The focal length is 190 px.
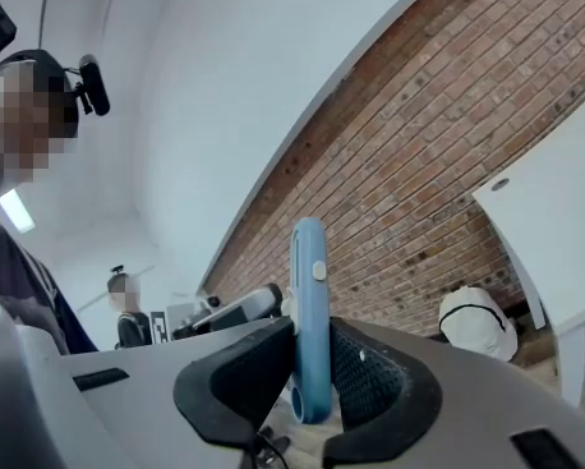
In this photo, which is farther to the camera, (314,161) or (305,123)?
(314,161)

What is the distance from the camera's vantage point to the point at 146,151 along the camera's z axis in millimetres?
1668

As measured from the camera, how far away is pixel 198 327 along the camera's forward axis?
0.620 ft

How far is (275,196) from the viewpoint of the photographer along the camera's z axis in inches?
44.52

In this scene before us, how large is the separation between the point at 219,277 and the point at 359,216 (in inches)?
69.89

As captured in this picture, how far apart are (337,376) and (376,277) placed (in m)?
0.996

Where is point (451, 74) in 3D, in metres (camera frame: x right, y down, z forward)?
(0.557, -0.569, 0.428)

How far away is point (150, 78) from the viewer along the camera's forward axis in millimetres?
1186

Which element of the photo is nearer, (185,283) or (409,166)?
(409,166)

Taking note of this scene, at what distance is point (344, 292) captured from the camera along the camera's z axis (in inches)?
45.17

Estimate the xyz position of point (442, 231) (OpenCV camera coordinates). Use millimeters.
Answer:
(639, -7, 689)

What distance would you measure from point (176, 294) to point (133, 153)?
6.297 ft

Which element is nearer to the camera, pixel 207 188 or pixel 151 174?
pixel 207 188

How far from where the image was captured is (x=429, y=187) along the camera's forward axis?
0.653 m

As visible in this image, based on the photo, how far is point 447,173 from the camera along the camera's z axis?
591 millimetres

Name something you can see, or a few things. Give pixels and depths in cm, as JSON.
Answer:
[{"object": "light blue utility knife", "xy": [309, 316], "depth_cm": 10.3}]

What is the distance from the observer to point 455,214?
631 mm

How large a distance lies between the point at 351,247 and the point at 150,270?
2778 mm
